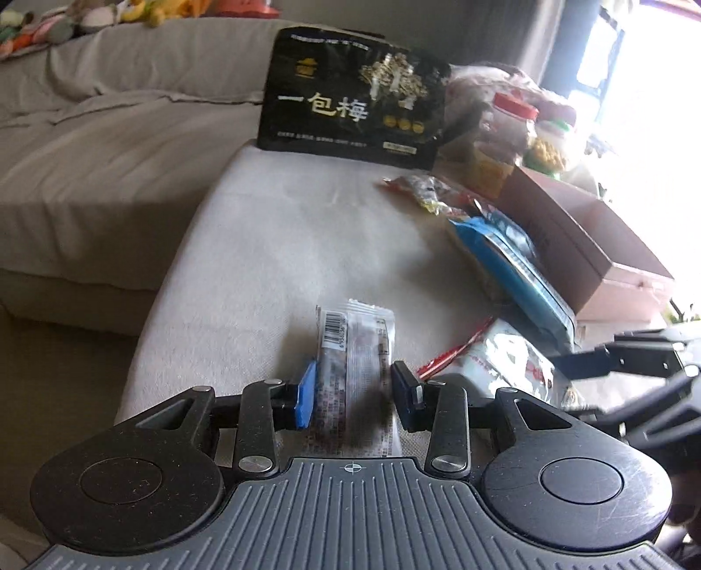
Question: Estimate the distance between the camera and the point at (217,33). No need to be exact.
Answer: approx. 0.69 m

Question: Figure out whether the point at (540,498) or the point at (409,179) is nearer the camera.
Answer: the point at (540,498)

Question: Give me the range from the camera to the point at (550,256). No need to be exact.
Answer: approx. 0.29 m

Question: Straight-line distance, the point at (299,503) to the point at (550,256)? No need to be exact.
Answer: approx. 0.33 m

Question: Please tell me whether the point at (403,208) or the point at (299,503) is farther from the camera.
Answer: the point at (403,208)

Question: What's the camera's distance to the point at (371,40)? No need to be exact.
Answer: approx. 0.33 m

Question: What's the distance between the point at (409,179) and the point at (371,40)? No need to be exact.
Answer: approx. 0.20 m

